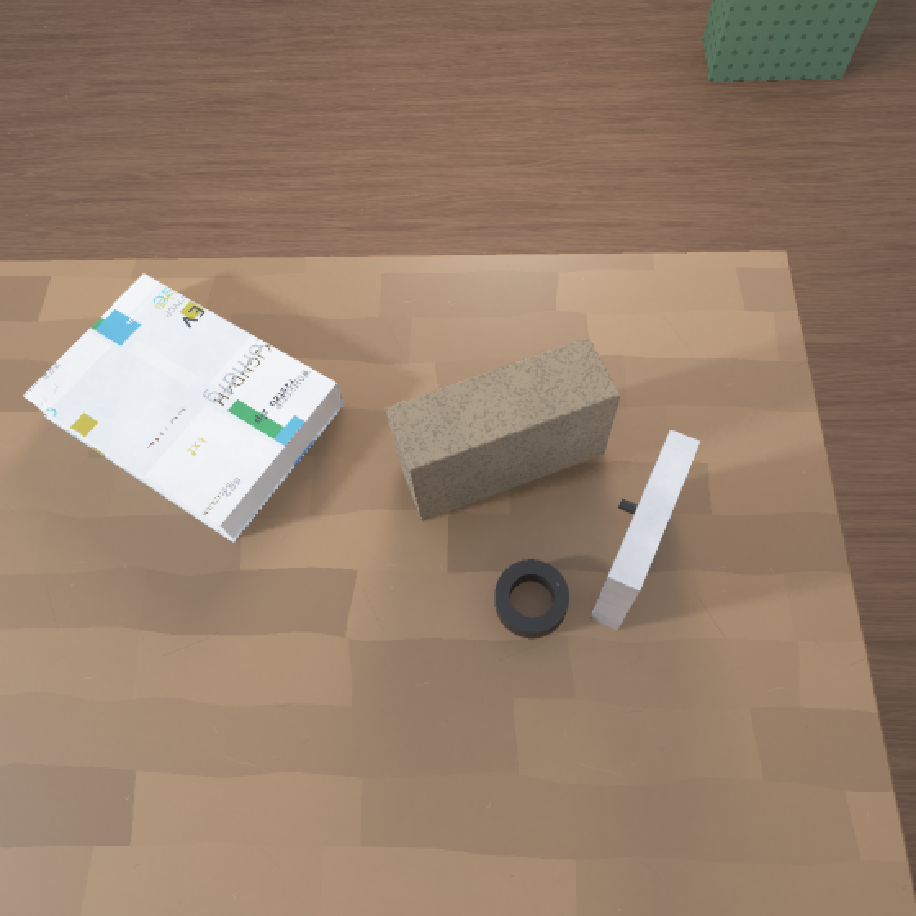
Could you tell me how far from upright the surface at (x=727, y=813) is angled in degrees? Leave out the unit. 90
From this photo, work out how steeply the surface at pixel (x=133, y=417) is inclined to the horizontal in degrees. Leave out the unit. 0
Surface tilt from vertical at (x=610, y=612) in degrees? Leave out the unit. 0
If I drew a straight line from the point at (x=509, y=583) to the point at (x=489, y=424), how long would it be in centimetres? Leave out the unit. 11.9
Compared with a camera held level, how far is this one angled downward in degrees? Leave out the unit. 64
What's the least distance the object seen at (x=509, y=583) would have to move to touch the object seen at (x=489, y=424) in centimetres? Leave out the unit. 6.4
